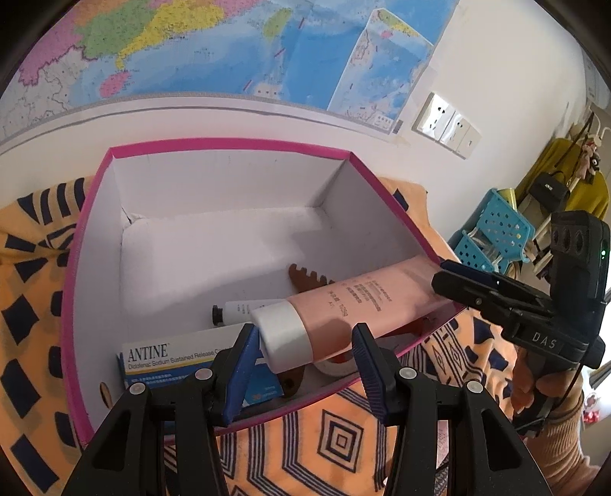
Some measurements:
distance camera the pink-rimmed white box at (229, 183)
Somewhere near 25.0 centimeters.
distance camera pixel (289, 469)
Somewhere near 14.1 centimeters.
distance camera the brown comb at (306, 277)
Somewhere near 25.8 centimeters.
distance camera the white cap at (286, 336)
Somewhere near 11.2 centimeters.
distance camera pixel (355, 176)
Somewhere near 28.0 centimeters.
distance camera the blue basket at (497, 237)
Somewhere near 65.3 centimeters.
